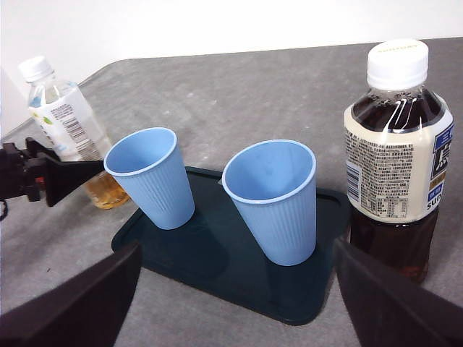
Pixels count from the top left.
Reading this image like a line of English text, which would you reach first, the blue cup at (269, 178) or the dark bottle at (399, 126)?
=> The blue cup
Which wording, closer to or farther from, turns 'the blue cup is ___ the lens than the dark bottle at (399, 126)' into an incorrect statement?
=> Closer to
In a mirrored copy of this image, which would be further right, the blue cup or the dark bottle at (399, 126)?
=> The blue cup
